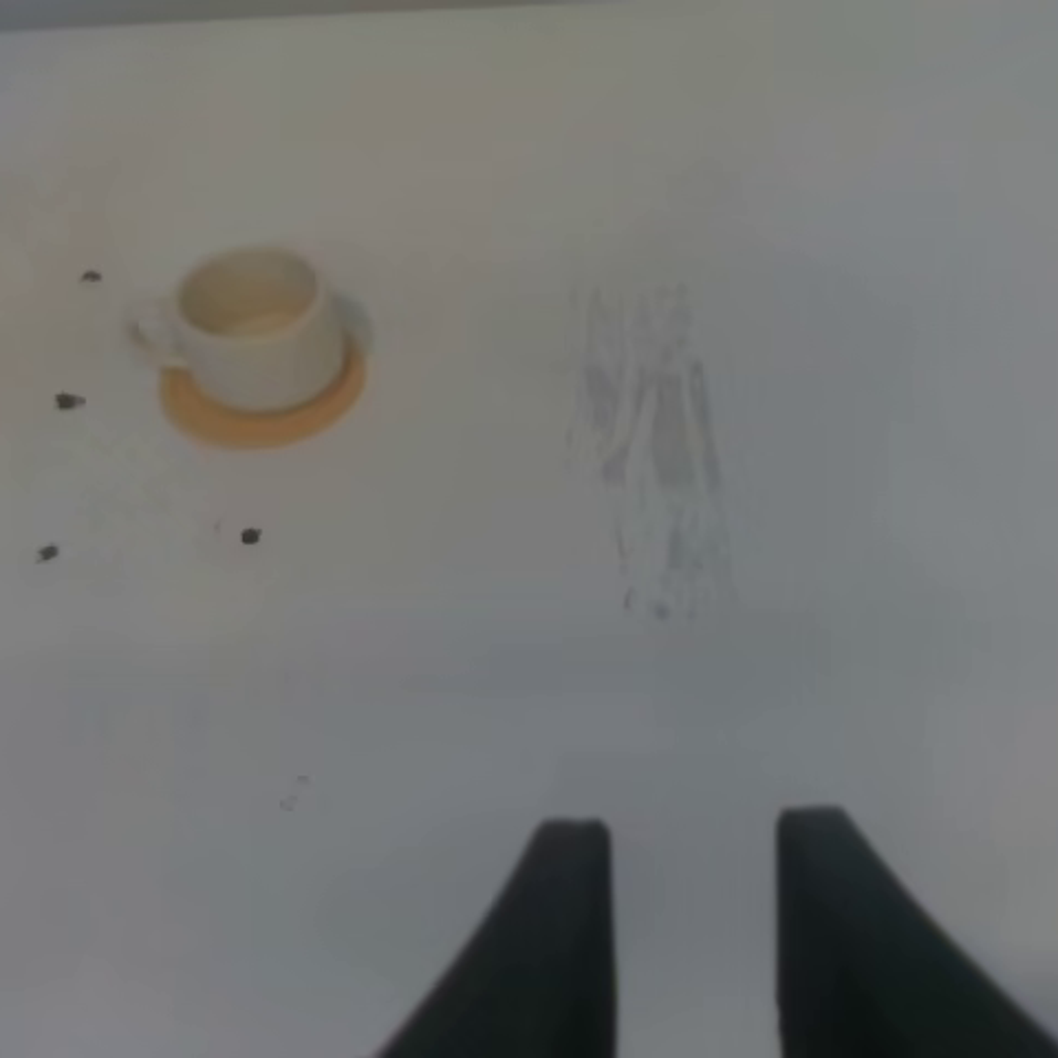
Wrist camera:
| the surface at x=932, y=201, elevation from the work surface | 0.0 cm |
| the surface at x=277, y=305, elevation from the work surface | 2.7 cm |
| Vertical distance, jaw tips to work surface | 22.8 cm |
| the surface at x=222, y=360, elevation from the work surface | 3.5 cm |
